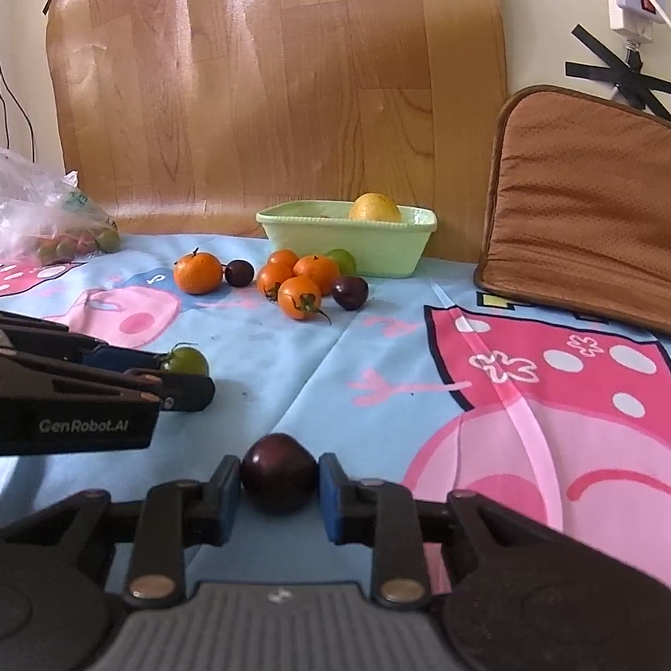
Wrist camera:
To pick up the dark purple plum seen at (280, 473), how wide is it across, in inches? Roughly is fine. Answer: 1 in
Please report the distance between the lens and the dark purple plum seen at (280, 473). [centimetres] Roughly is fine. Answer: Roughly 13 cm.
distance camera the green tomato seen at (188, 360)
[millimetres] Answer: That's 211 mm.
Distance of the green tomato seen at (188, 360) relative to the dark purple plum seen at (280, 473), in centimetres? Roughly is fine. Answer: Just about 10 cm.
